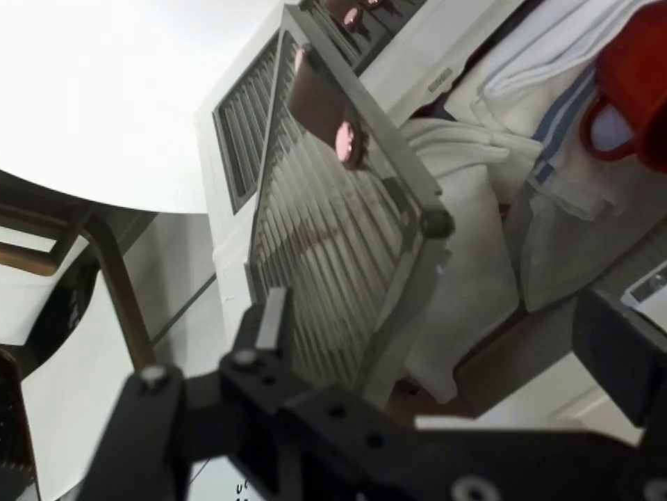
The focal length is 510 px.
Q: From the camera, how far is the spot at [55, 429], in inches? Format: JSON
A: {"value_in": 43.7}
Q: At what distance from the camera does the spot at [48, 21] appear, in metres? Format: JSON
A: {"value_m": 0.522}
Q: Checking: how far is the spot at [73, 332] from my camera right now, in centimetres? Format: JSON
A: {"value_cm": 115.0}
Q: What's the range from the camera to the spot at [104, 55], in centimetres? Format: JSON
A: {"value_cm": 56.0}
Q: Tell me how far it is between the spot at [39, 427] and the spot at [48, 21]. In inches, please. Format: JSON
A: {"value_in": 38.1}
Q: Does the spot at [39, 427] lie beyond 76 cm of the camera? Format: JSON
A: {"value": true}
